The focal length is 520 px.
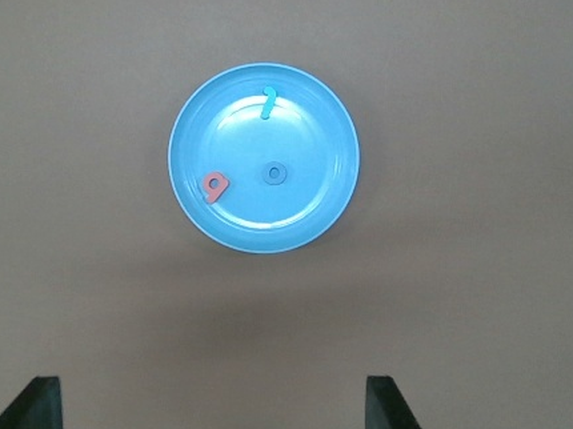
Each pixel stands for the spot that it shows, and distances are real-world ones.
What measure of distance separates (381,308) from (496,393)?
16.8 centimetres

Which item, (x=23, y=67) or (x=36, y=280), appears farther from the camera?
(x=36, y=280)

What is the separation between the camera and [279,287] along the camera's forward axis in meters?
0.581

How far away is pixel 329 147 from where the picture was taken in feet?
1.798

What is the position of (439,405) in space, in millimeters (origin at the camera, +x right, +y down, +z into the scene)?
(174, 218, 613)

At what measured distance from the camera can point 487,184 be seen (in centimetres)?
57.4

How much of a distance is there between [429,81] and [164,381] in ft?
1.458

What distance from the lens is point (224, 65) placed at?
0.539 m

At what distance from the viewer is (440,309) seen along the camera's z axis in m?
0.595

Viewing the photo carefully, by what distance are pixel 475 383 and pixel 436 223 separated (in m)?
0.192

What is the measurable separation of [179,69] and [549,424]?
57.9 cm

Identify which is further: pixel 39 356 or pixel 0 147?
pixel 39 356

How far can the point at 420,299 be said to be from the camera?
0.591 metres

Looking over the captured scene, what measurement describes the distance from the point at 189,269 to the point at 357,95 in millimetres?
264

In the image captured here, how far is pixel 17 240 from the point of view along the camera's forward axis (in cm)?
55.7

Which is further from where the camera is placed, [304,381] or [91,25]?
[304,381]

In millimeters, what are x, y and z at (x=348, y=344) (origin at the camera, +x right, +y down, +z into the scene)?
(69, 146, 596)

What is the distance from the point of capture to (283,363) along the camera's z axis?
0.595 m

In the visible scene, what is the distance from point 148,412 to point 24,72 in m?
0.407

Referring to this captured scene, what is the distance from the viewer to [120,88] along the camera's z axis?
0.536m

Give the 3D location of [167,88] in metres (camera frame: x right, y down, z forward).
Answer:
(-0.128, -0.135, 0.539)
